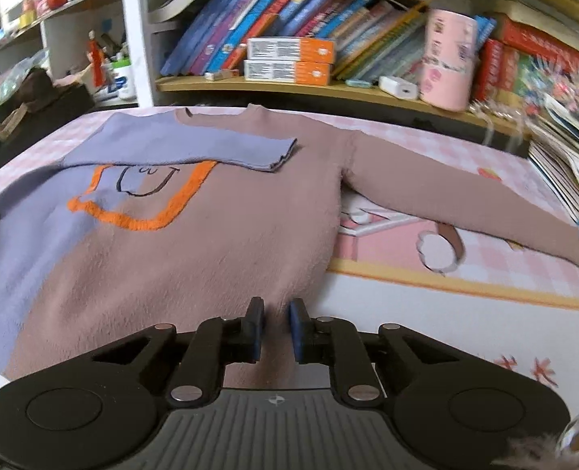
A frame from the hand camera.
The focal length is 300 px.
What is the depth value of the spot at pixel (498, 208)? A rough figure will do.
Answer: Depth: 25 centimetres.
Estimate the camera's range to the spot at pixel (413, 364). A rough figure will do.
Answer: 6 centimetres or so.
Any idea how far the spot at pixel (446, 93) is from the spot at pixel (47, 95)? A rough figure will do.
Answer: Best guess: 79 centimetres.
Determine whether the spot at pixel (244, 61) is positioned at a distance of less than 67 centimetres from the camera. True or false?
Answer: true
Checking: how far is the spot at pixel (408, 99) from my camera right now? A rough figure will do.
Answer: I'd say 43 centimetres.
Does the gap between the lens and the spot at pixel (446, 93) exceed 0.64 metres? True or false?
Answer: false
